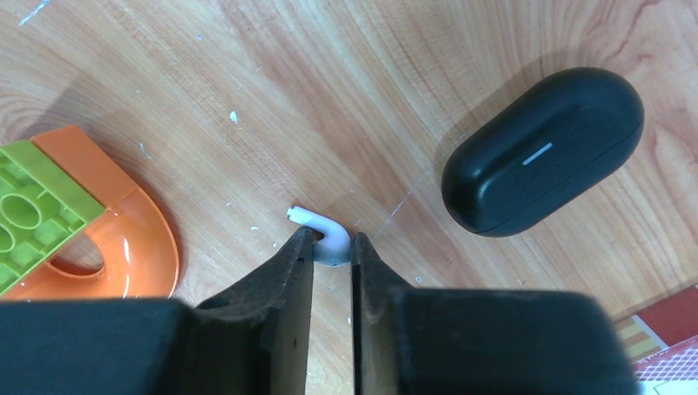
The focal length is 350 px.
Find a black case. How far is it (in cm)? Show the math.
Location: (560, 139)
Opposite edges: (510, 105), (573, 197)
Size in pixels = sqrt((573 - 510)**2 + (197 - 105)**2) = 112 px
True size ~ 3.7 cm
Distance from the camera = focal length * true size / size in pixels = 350 * 3.7 / 112 = 11.6 cm
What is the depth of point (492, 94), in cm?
12.4
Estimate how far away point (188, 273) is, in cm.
16.3
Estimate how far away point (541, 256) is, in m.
0.152
